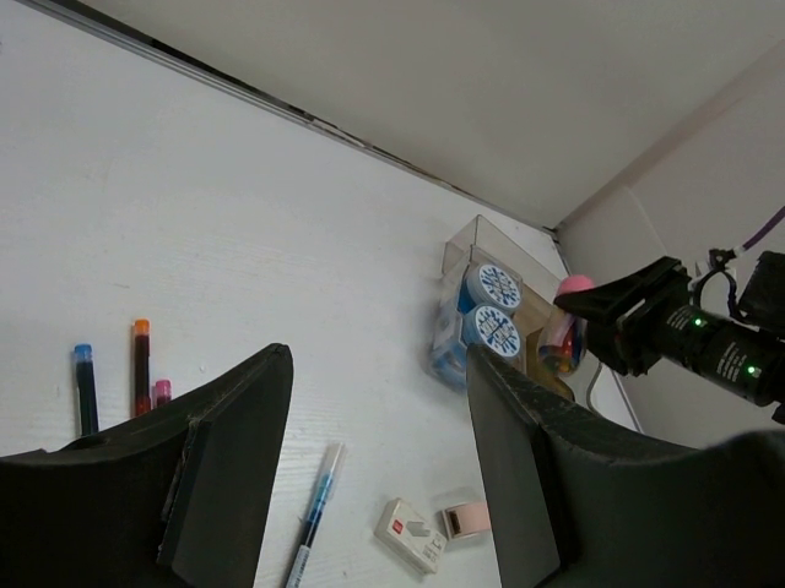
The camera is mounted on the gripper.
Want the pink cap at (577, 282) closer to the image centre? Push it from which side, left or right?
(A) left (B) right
B
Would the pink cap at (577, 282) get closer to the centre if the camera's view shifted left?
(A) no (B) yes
A
